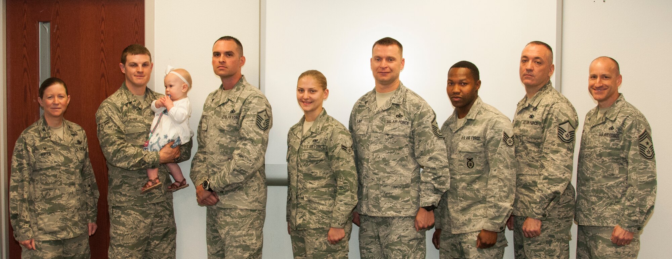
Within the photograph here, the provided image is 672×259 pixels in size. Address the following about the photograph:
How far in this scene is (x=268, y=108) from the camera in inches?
105

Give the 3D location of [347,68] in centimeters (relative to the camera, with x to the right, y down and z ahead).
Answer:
(9, -49, 334)

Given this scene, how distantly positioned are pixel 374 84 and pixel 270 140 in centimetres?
94

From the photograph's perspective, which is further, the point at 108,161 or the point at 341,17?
the point at 341,17

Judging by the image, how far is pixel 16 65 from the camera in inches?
141

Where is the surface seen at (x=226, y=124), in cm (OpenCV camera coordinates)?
(-68, -3, 263)

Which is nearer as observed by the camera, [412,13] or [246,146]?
[246,146]

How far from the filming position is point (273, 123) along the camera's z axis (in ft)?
11.1

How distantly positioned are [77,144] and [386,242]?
2.21 m

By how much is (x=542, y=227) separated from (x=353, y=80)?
1.69 m

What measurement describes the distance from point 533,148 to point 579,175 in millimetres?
446

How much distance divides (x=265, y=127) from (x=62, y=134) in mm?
1458

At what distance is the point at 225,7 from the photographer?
3.42 metres

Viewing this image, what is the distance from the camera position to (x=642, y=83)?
331 centimetres

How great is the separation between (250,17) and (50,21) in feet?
5.73

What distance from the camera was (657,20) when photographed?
331 cm

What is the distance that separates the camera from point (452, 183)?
256cm

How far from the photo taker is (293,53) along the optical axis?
333 centimetres

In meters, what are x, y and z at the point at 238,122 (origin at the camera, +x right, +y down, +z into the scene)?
(-0.61, -0.05, 2.62)

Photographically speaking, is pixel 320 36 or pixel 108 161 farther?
pixel 320 36

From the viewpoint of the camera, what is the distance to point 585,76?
3.31 meters
